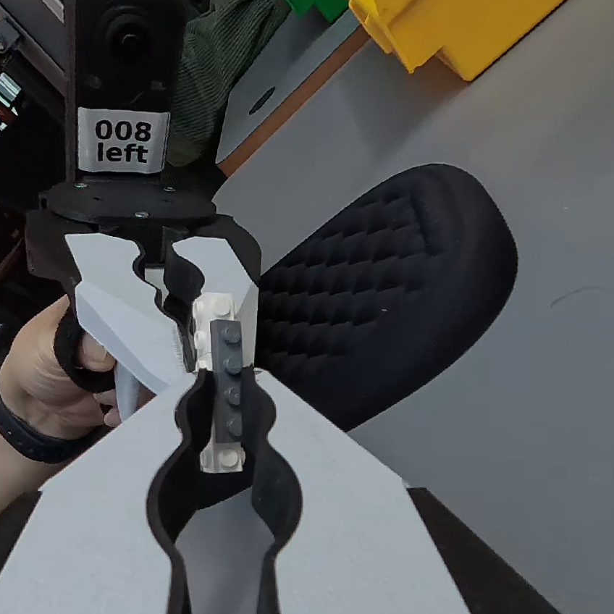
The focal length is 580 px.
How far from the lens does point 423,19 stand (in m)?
0.317

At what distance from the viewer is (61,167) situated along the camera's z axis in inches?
47.38

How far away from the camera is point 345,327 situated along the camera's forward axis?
223 millimetres

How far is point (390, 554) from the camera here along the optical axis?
0.080 metres

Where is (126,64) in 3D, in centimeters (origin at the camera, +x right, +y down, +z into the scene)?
(-7.3, -9.2, 24.6)

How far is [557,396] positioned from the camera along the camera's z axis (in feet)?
0.535

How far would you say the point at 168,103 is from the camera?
26.5cm

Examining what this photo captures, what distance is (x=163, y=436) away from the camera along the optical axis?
103 mm

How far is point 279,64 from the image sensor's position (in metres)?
0.721

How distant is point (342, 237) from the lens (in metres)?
0.278
